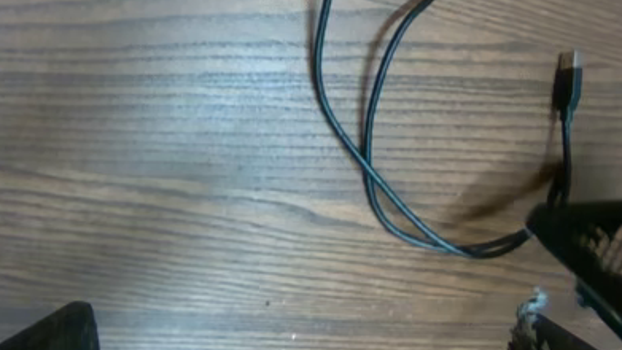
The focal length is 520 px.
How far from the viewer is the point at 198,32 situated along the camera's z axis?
27.7cm

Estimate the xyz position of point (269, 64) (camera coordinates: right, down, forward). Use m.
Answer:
(-0.023, -0.063, 0.291)

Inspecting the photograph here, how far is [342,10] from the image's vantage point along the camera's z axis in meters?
0.301

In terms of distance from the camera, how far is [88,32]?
26.1 centimetres

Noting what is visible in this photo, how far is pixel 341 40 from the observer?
0.303 meters

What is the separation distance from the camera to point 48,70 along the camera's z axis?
25.7 centimetres

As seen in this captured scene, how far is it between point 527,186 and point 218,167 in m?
0.212

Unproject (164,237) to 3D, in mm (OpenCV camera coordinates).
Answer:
(-80, 34, 284)

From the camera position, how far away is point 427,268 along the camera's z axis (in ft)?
1.106

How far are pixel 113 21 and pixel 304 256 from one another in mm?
168

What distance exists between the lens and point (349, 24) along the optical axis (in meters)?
0.304

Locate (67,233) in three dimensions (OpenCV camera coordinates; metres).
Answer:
(-0.126, 0.030, 0.268)

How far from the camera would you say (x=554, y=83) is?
13.94 inches

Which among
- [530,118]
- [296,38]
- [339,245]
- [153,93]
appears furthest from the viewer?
[530,118]

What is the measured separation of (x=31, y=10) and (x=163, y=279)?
154 millimetres

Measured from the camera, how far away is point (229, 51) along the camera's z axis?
28.4 centimetres

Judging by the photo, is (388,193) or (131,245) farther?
(388,193)

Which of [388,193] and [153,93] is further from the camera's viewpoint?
[388,193]

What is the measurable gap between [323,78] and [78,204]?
0.151 m

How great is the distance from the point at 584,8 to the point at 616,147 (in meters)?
0.104

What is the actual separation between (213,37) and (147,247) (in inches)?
4.71

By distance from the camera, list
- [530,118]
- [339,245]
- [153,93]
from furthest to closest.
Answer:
[530,118], [339,245], [153,93]

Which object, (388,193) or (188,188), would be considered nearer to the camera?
(188,188)
